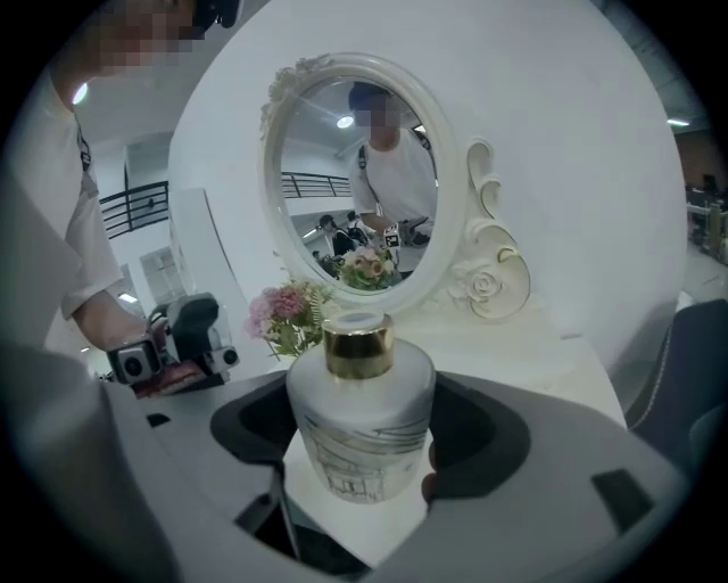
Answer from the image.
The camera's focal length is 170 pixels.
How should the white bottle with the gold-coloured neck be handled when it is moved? Grip gently and keep upright.
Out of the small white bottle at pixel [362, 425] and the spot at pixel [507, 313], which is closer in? small white bottle at pixel [362, 425]
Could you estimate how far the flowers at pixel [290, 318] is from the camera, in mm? 293
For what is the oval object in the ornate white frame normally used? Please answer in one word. Reflection
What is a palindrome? A palindrome is a word or phrase that reads the same forwards and backwards.
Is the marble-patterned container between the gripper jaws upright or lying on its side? Upright.
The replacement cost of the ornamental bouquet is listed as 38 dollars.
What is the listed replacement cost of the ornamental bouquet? 38 dollars.
